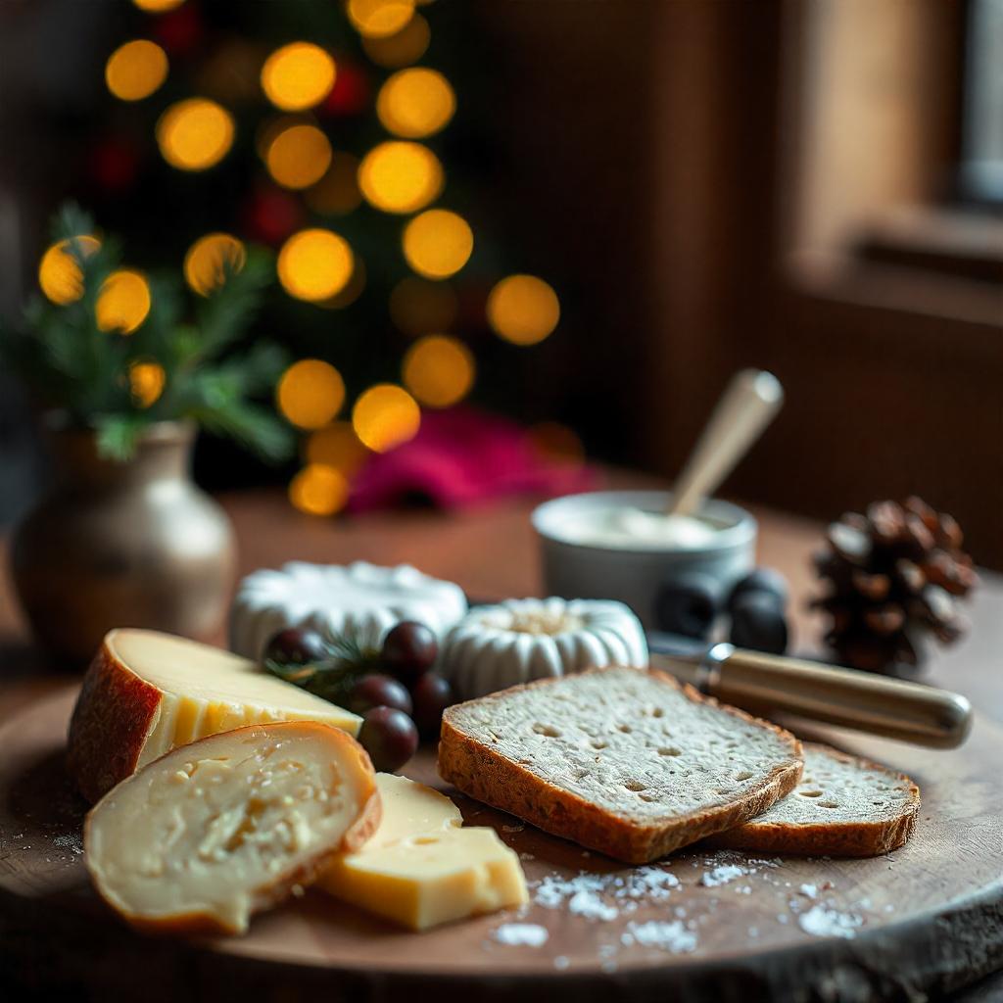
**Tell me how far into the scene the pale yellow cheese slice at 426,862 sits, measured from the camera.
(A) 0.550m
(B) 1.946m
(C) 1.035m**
A

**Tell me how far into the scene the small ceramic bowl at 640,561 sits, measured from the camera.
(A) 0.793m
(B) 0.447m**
A

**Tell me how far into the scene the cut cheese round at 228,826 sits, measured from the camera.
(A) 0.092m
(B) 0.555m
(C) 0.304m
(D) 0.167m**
B

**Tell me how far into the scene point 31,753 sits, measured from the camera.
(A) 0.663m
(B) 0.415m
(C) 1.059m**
A

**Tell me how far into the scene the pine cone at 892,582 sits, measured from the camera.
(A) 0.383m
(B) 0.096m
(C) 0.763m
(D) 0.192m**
C

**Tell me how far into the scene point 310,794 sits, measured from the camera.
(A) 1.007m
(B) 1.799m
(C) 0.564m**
C

